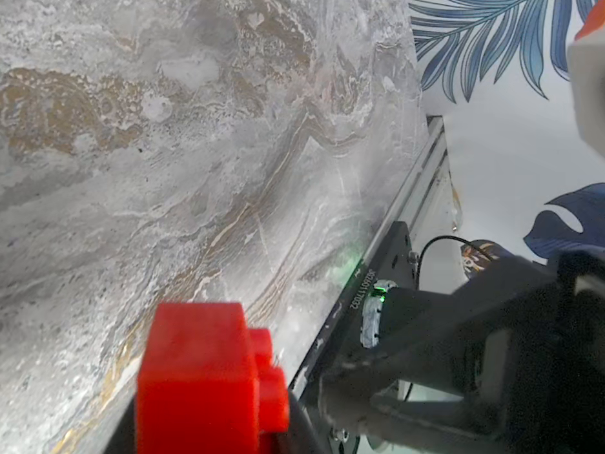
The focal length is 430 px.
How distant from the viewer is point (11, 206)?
12.1 cm

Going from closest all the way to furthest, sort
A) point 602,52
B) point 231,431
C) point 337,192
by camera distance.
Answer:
point 231,431, point 602,52, point 337,192

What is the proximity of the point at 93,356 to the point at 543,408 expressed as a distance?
15.9 cm

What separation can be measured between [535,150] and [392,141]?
0.779 ft

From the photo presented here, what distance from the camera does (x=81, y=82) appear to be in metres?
0.137

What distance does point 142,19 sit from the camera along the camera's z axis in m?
0.157

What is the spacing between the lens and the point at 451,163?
0.611 m

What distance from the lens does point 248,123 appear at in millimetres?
223

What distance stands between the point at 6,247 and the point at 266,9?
0.578 ft

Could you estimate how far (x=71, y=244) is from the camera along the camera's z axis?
0.140 m

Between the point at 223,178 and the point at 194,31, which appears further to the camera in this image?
the point at 223,178

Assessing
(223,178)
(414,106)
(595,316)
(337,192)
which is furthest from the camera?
(414,106)

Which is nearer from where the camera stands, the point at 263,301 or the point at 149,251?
the point at 149,251

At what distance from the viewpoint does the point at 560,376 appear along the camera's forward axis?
0.178m

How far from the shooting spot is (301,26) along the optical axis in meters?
0.262

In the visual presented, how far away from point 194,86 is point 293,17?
100mm

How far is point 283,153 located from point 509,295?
0.132 meters

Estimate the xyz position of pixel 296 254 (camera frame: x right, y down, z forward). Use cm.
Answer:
(-0.6, 1.4, 27.4)

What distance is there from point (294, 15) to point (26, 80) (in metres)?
0.175

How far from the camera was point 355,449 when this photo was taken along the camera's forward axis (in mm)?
358

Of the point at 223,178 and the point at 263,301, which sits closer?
the point at 223,178

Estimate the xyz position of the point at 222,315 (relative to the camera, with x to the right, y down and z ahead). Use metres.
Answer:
(-0.017, 0.017, 0.091)

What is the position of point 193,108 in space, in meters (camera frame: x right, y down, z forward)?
(-0.050, -0.051, 0.187)
